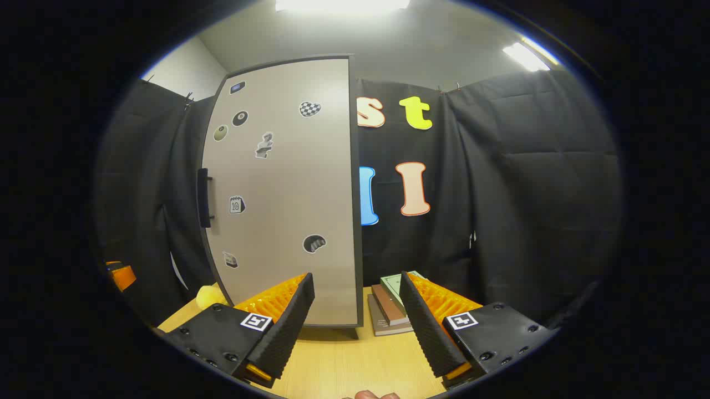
camera range to the point at (502,180): 633 mm
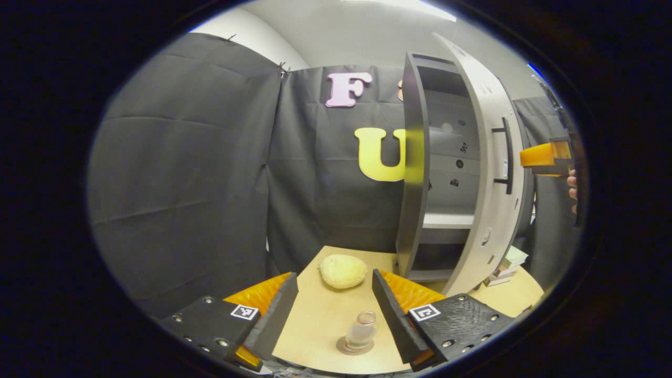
camera range to the point at (382,263): 745 mm
